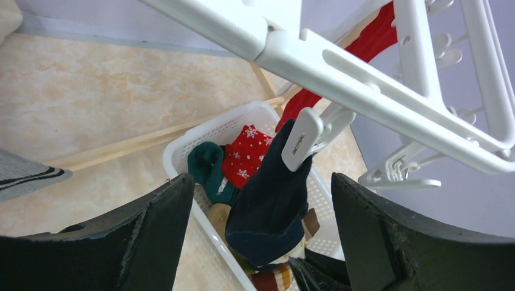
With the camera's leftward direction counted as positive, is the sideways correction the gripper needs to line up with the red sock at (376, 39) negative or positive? Negative.
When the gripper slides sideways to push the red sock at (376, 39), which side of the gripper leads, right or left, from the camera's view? Right.
